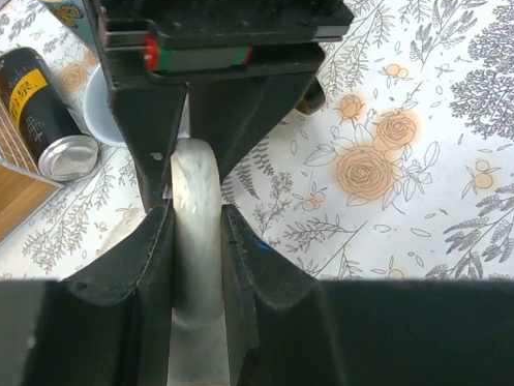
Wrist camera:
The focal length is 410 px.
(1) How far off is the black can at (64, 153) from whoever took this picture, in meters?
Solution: ~0.352 m
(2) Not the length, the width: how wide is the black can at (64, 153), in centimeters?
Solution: ~4.8 cm
